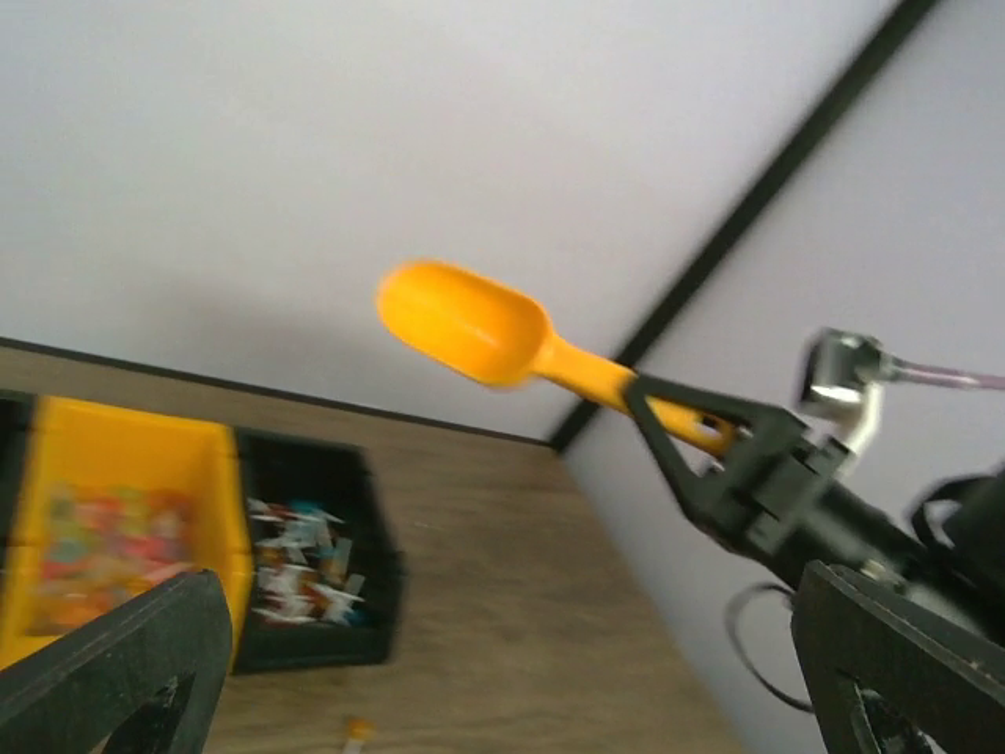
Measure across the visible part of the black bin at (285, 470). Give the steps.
Physical span ≈ 18.2 cm
Opposite edges: (319, 665), (320, 442)
Span in the image = √((320 − 319)² + (665 − 442)²) = 223 px
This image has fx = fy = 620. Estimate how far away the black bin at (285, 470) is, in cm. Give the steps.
Distance = focal length × physical span ÷ span in the image = 620 × 18.2 ÷ 223 = 50.6 cm
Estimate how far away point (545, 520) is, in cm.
78.0
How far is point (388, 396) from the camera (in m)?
0.798
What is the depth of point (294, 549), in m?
0.508
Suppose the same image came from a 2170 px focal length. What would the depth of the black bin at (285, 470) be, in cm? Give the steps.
Distance = focal length × physical span ÷ span in the image = 2170 × 18.2 ÷ 223 = 177.1 cm
